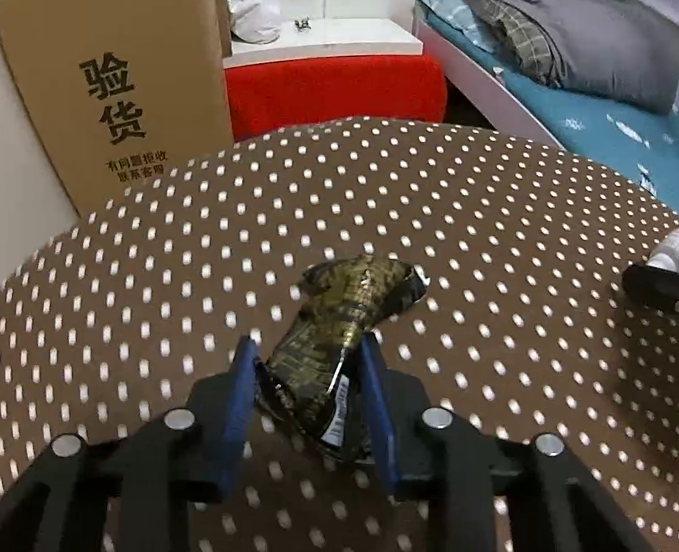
<question>Compare the depth of point (82, 83) and point (76, 238). Which is farther? Reply in plain English.</question>
<answer>Point (82, 83) is deeper.</answer>
<question>What's the distance to the point at (333, 332) from the camera position? Reply in plain English.</question>
<answer>Its depth is about 0.118m.</answer>
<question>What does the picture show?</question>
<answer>A two-fingered gripper is positioned around a shiny, crumpled dark package on a polka-dot surface, with a carton and a bed in the background.</answer>
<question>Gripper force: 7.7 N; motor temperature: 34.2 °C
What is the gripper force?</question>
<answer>7.7 N</answer>
<question>Looking at this photo, what's the depth of the point at (116, 72)? Reply in plain English.</question>
<answer>Approximately 0.584m.</answer>
<question>Is the point at (333, 91) nearer the camera than point (381, 240) is?</question>
<answer>no</answer>
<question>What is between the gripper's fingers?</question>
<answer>A crumpled black and gold package is between the gripper's fingers.</answer>
